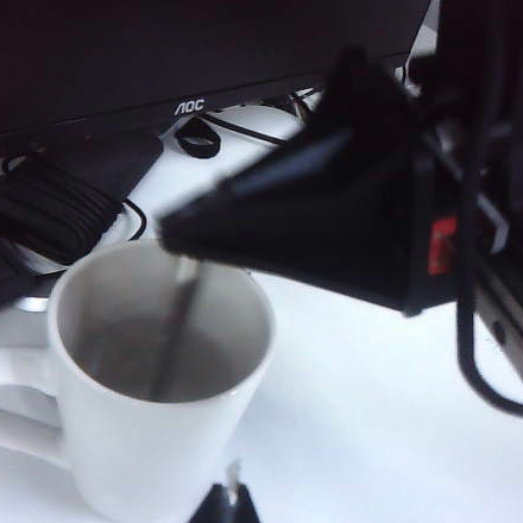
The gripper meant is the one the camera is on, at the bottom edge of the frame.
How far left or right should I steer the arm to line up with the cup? 46 millimeters left
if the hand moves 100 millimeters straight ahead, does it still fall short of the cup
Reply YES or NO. NO
